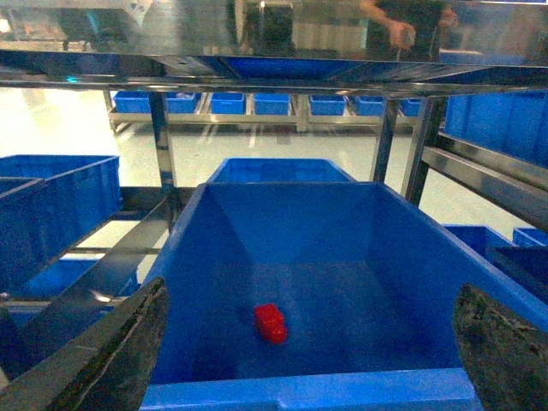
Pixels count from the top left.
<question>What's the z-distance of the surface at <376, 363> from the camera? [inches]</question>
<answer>17.9 inches</answer>
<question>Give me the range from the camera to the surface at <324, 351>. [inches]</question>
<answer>18.8 inches</answer>
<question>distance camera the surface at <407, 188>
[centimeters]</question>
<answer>104.4 centimeters</answer>
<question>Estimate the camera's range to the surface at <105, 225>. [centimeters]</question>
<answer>106.4 centimeters</answer>
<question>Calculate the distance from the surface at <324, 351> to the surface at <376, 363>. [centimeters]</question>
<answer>7.1 centimeters</answer>
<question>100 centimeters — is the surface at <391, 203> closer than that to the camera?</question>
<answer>yes</answer>
